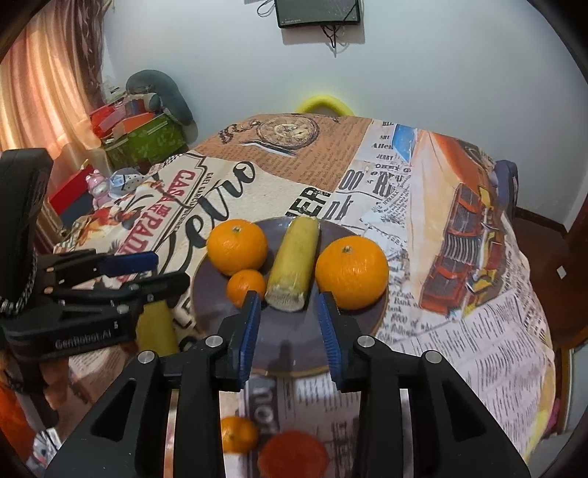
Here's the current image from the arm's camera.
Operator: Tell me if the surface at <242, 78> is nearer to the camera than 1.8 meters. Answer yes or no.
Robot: Yes
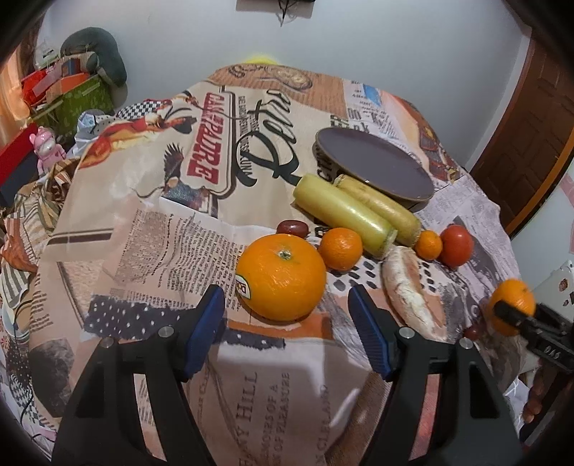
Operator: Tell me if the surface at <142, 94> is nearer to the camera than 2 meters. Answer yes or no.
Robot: Yes
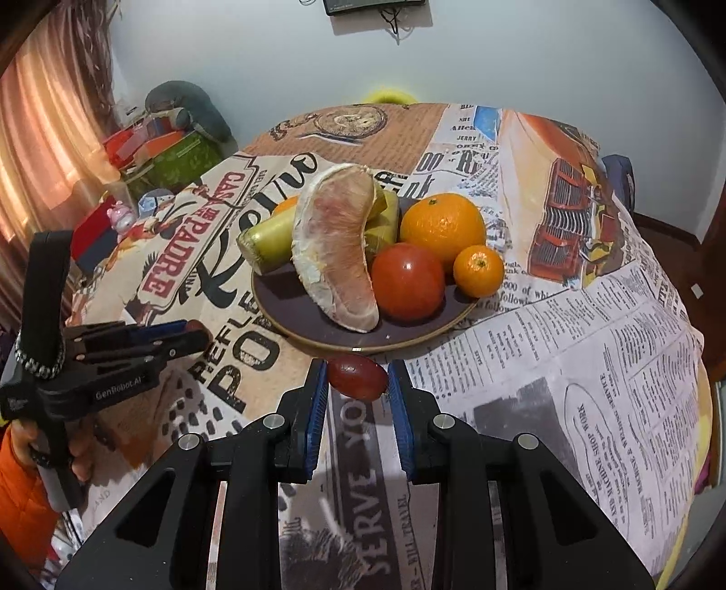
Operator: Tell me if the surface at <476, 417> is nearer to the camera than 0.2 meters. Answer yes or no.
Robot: Yes
